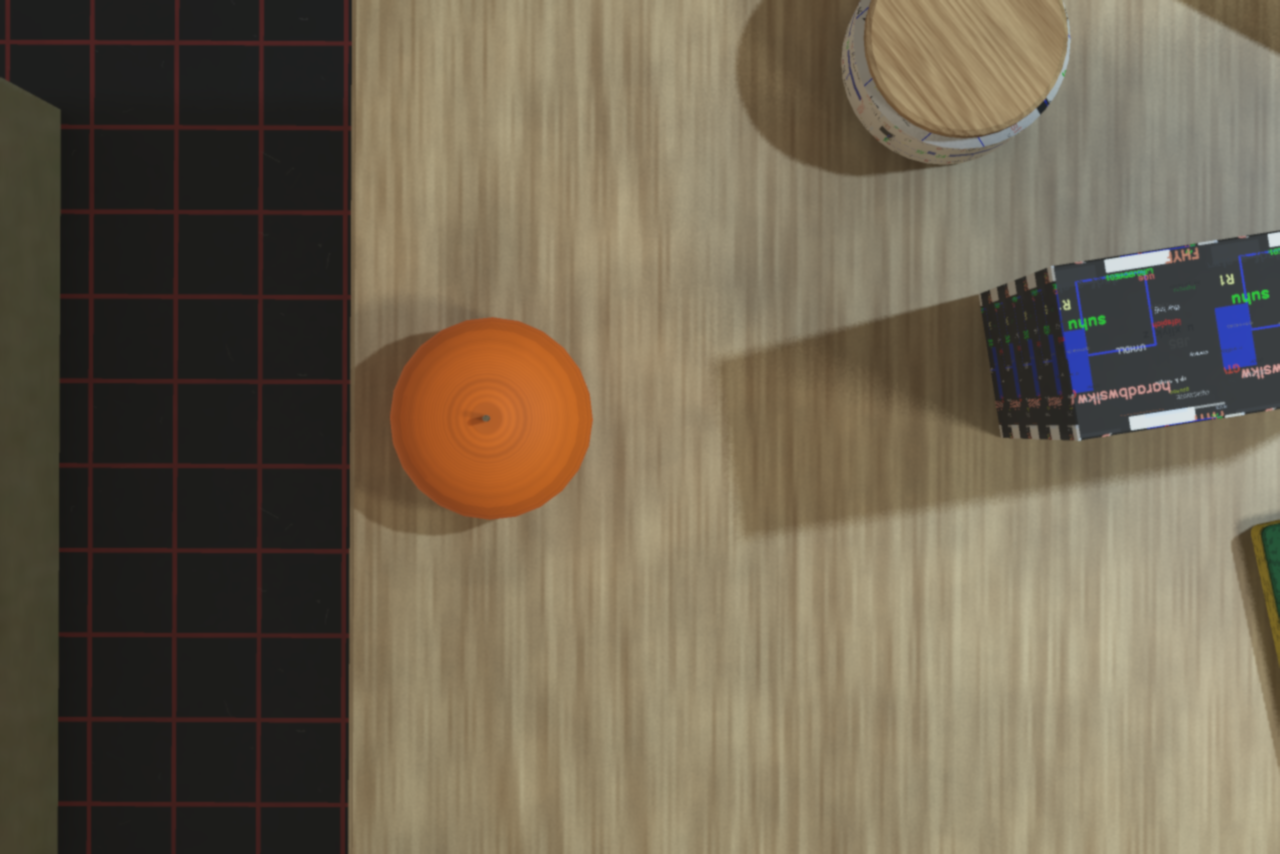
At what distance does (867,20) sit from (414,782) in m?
0.37

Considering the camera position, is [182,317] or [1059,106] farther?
[182,317]

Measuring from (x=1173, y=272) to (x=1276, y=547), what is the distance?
23.3 cm

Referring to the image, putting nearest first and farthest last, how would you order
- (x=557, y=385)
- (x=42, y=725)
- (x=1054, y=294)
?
1. (x=1054, y=294)
2. (x=557, y=385)
3. (x=42, y=725)

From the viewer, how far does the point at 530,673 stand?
4.110ft

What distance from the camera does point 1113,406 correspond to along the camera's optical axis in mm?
1031

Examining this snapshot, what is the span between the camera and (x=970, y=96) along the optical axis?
1.16 m

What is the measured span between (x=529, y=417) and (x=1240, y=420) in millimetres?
302

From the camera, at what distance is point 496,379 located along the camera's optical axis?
1.18m

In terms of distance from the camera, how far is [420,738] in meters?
1.25

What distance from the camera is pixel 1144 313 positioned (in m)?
1.03

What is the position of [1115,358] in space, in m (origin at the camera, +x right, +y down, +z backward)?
(0.163, -0.023, -1.031)

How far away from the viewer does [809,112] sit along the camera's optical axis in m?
1.25

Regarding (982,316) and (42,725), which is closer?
(982,316)

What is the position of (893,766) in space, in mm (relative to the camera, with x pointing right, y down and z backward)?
(105, 141, -1253)

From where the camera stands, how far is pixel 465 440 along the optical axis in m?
1.18

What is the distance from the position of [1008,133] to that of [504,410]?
22.4 centimetres

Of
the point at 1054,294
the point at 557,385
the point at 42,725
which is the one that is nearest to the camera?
the point at 1054,294

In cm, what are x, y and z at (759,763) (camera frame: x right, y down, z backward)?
(5.0, 14.0, -125.3)

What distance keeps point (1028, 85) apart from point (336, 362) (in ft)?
2.96

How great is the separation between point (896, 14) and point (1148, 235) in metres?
0.17

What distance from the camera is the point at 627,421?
1.25m

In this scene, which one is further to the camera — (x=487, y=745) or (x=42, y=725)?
(x=42, y=725)
